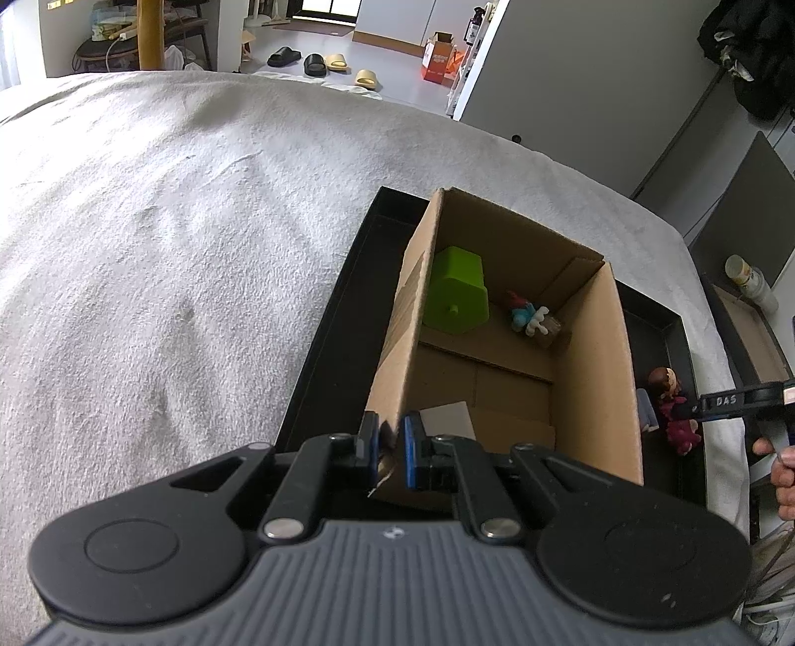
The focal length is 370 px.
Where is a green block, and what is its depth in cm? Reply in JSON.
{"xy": [456, 301], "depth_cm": 26.8}
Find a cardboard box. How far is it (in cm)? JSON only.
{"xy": [440, 45], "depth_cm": 157.3}
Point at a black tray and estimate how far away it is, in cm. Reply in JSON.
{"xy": [655, 330], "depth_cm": 39.2}
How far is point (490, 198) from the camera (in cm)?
45.4
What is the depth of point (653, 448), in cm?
29.6
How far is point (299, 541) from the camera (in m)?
0.054
